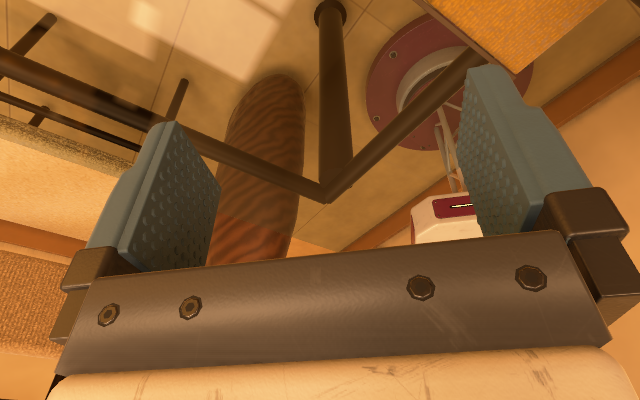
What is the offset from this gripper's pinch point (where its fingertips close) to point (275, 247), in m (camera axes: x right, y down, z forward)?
(-0.107, 0.136, 0.719)

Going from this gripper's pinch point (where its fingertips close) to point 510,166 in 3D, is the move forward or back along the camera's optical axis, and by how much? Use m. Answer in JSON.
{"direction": "back", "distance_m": 0.046}

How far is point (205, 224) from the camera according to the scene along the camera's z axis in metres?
0.13

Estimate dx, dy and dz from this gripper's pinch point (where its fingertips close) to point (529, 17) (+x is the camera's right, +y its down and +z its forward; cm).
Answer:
(18.8, -14.2, 19.3)

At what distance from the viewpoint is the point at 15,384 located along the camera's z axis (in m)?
1.64

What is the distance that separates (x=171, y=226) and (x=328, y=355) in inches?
2.84

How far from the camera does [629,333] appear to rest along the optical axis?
0.92 meters

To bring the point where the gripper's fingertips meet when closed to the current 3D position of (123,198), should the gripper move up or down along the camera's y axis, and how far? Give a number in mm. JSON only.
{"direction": "down", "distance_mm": 22}

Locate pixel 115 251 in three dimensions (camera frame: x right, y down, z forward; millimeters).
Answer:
(-52, 13, 90)

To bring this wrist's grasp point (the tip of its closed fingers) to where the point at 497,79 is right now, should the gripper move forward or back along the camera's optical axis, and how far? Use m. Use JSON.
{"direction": "back", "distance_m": 0.029}

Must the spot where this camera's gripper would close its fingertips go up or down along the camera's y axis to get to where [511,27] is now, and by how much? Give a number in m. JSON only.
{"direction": "up", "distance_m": 0.137}

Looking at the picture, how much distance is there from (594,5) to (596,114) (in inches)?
43.70

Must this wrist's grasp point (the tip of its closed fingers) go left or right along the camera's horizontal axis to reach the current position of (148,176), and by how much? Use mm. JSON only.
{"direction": "left", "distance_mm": 53}

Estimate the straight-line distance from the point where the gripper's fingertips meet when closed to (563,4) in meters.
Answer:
0.32

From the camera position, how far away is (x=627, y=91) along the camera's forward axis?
112.8 cm

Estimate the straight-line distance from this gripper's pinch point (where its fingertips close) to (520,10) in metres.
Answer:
0.30

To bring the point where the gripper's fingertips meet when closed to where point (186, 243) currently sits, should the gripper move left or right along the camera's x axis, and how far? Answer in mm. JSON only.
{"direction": "left", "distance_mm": 45}

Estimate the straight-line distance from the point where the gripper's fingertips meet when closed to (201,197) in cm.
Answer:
5.0

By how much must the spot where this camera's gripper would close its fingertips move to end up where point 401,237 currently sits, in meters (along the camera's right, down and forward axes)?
(0.409, 0.211, 1.666)
